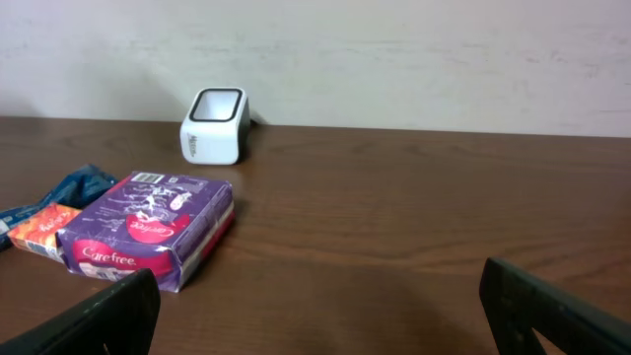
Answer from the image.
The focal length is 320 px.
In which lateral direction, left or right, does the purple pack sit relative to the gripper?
Left

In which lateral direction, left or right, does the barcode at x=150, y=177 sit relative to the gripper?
Left

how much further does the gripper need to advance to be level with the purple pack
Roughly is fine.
16 cm

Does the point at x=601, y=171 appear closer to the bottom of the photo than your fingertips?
No

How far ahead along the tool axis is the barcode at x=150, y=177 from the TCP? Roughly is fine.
24 cm

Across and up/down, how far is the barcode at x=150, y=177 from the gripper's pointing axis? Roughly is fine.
18 cm to the left, 8 cm down

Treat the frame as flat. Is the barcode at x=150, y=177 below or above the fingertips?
Above

